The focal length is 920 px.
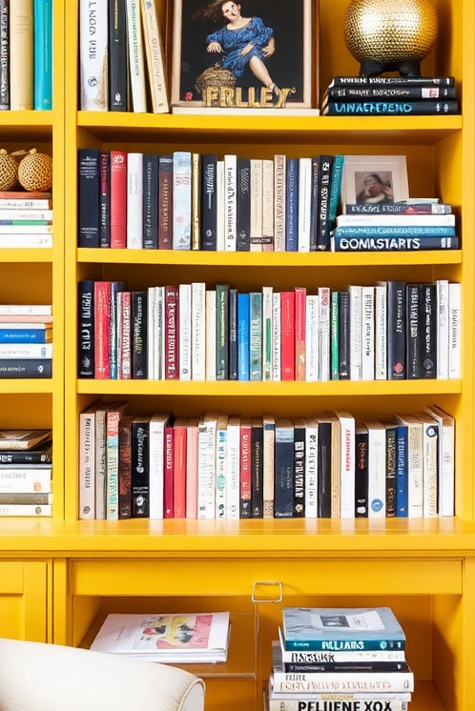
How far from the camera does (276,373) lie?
2152mm

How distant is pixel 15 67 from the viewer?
82.2 inches

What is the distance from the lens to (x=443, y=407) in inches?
92.2

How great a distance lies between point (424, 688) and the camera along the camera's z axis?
239 centimetres

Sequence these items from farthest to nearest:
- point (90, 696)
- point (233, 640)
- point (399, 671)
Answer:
point (233, 640), point (399, 671), point (90, 696)

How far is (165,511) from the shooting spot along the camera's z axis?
2.18 m

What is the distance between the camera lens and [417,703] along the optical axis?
228cm

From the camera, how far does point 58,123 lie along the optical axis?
2.06 meters

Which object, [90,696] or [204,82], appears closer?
[90,696]

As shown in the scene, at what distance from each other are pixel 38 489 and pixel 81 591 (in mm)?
249

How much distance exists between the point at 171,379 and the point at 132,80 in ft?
2.28

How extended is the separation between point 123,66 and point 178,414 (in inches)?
35.5

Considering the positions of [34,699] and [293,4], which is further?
[293,4]

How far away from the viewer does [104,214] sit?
6.95 ft

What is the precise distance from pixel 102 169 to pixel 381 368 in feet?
2.60

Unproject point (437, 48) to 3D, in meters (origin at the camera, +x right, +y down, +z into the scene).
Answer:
(0.51, -0.79, 2.30)

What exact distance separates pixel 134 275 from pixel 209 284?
7.9 inches

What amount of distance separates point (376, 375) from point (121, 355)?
59cm

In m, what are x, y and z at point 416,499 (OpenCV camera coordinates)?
(0.42, 0.34, 2.17)

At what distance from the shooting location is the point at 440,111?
6.79 ft

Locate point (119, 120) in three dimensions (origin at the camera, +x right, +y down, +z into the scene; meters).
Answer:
(-0.27, -0.53, 2.06)

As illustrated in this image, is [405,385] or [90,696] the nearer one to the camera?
[90,696]

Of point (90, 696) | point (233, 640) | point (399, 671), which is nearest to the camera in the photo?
point (90, 696)
